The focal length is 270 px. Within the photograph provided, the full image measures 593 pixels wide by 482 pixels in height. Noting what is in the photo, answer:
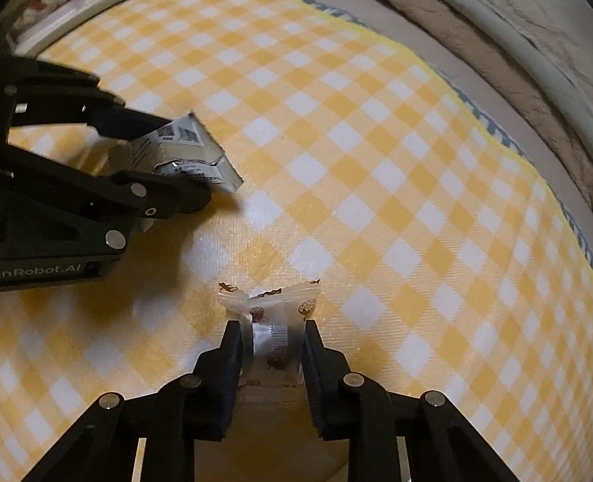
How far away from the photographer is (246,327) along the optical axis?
100 mm

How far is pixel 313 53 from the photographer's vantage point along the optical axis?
0.581ft

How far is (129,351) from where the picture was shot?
101 millimetres

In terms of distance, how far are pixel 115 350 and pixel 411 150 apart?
0.203m

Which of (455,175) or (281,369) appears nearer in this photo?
(281,369)

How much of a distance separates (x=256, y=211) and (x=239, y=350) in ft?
0.223

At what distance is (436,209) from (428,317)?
6.3 cm

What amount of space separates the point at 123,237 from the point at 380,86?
0.194 metres

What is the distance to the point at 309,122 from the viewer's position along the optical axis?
155 mm

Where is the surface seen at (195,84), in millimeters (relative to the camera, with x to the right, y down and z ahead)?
(-65, -107, 152)

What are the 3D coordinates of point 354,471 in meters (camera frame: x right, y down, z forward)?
(0.014, 0.048, 0.041)

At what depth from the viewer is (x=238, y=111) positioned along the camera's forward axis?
15.0cm

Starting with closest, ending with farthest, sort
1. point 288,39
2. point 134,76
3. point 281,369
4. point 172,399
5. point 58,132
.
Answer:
point 172,399 < point 281,369 < point 58,132 < point 134,76 < point 288,39

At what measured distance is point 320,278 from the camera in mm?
126

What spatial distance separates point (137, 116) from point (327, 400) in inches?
5.19

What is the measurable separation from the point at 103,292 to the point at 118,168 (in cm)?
6.2

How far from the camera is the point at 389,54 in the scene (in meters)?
0.189

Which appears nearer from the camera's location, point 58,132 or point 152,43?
point 58,132

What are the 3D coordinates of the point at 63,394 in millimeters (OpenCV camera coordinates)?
(-120, 79, 84)

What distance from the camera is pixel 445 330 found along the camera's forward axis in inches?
4.84

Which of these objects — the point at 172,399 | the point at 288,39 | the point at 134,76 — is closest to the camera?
the point at 172,399

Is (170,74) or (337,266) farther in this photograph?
(170,74)

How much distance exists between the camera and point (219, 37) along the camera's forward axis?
0.556 ft
